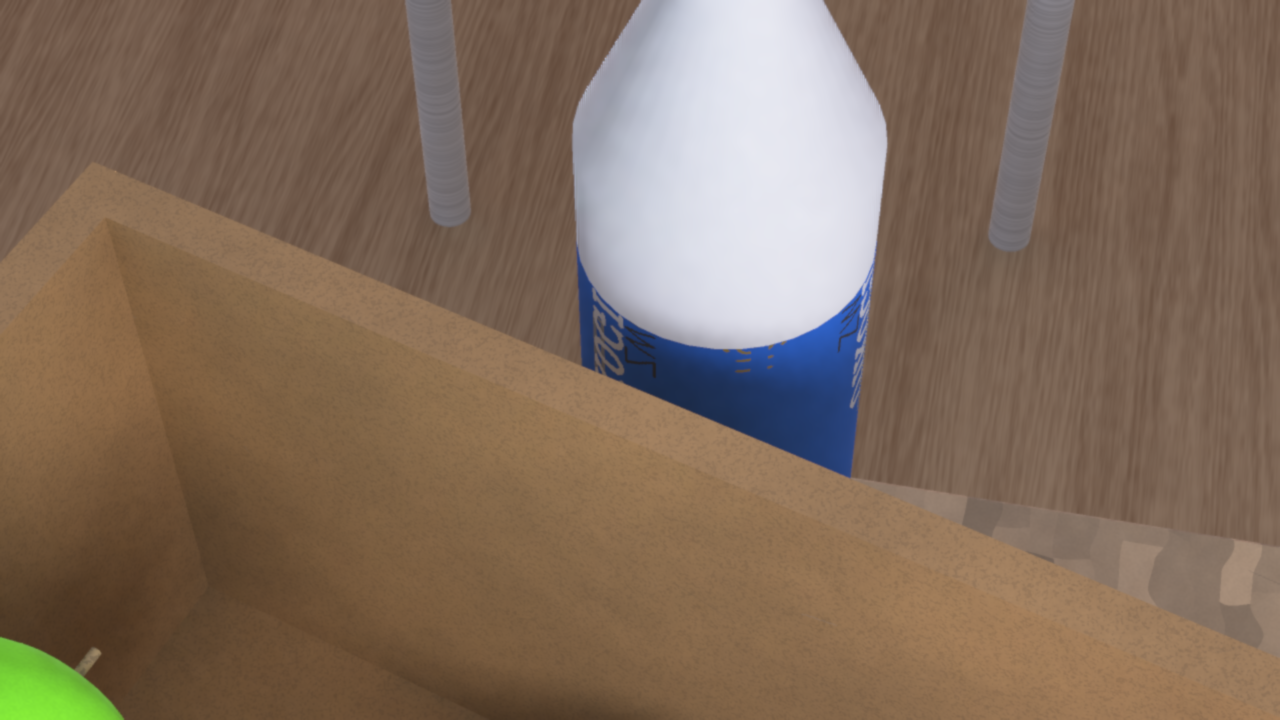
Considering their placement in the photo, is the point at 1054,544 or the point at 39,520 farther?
the point at 1054,544

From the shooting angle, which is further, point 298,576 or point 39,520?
point 298,576

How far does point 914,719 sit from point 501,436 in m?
0.119

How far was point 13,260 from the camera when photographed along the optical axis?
564mm

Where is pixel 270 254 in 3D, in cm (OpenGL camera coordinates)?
(-8.9, 2.5, -56.5)

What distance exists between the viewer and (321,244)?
5.207 feet

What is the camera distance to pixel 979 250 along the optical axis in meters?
1.580

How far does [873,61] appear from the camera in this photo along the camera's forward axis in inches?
66.56

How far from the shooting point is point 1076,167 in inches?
64.00

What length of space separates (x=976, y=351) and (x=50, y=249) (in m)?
1.026

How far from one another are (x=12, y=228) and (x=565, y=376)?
3.730 feet

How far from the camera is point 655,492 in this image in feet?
1.775

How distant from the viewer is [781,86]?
52.6 centimetres

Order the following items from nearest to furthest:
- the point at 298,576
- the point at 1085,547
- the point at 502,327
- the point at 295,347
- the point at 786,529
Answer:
1. the point at 786,529
2. the point at 295,347
3. the point at 298,576
4. the point at 1085,547
5. the point at 502,327

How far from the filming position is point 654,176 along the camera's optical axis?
540mm

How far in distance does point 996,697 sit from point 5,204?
1.209m

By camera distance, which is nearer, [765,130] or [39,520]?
[765,130]

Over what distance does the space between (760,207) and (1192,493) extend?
0.978 meters

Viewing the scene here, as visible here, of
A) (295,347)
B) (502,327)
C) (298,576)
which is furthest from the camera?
(502,327)

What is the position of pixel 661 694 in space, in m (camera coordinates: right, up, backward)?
(0.006, -0.087, -0.612)

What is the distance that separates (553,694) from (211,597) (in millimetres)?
121

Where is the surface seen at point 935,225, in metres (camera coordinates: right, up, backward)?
(0.201, 0.091, -1.594)

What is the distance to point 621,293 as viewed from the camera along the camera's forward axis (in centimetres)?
57.2
